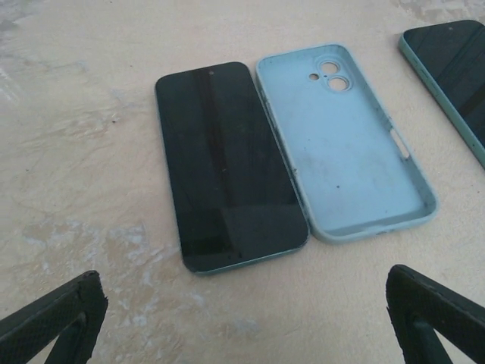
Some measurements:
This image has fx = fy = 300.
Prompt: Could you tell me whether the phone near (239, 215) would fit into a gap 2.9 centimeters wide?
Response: no

